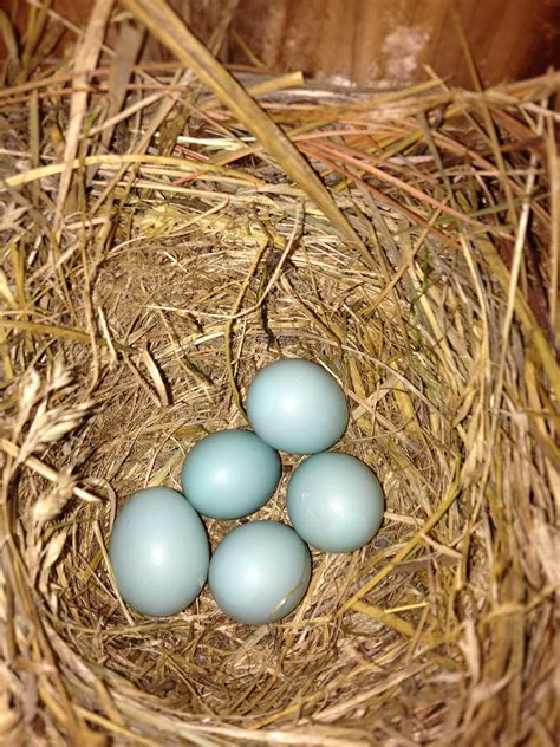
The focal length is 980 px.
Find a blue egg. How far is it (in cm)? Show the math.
Position in the image: (158, 552)
Edges: (155, 487), (162, 615)
Span in the image = √((162 - 155)² + (615 - 487)²) = 128 px
Real span ≈ 2.1 cm
Distance from the camera = focal length × real span / span in the image = 980 × 2.1 / 128 = 16.1 cm
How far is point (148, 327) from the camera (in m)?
0.17
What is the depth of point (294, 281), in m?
0.17
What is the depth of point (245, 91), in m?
0.14
